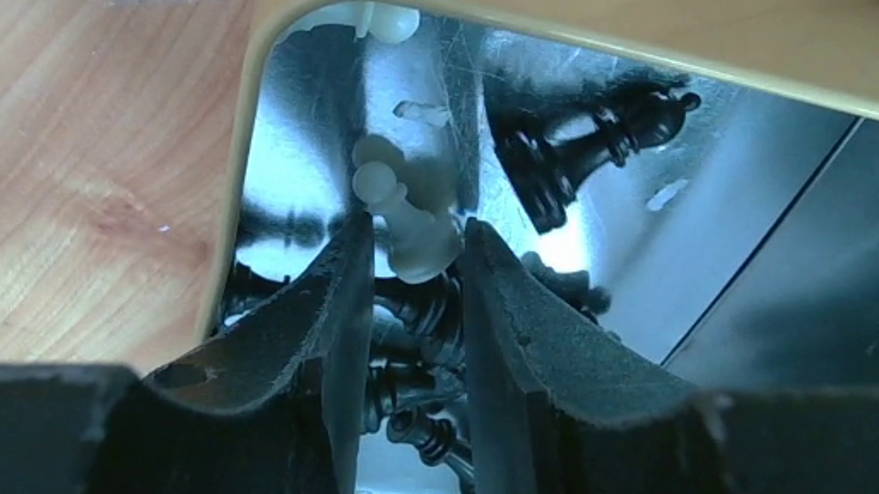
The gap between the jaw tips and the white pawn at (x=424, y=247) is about 0.003 metres.
